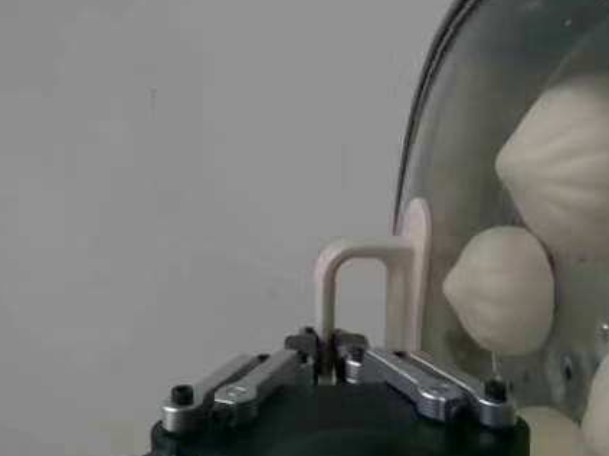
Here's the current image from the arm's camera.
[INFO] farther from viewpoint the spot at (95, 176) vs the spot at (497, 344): the spot at (95, 176)
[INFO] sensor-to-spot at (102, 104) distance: 53 cm
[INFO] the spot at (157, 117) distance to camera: 53 cm
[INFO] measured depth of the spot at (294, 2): 53 cm
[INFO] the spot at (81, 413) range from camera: 56 cm
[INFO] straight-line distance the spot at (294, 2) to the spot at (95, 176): 30 cm
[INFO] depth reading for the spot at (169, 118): 53 cm
